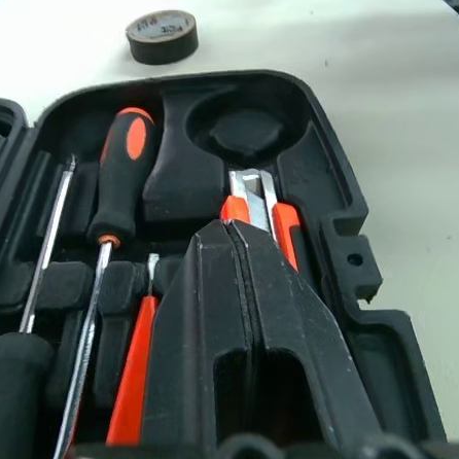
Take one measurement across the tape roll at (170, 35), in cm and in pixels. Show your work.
Actual span ≈ 5.1 cm
Edge pixels: (128, 44), (197, 30)
Span in the image = √((197 − 128)² + (44 − 30)²) = 70 px
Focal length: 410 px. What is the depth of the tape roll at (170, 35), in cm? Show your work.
Distance = focal length × actual span ÷ span in the image = 410 × 5.1 ÷ 70 = 29.9 cm
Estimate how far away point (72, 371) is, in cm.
12.6
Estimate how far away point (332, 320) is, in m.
0.064
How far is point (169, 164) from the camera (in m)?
0.178
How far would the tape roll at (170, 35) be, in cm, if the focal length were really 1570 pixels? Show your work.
Distance = focal length × actual span ÷ span in the image = 1570 × 5.1 ÷ 70 = 114.4 cm
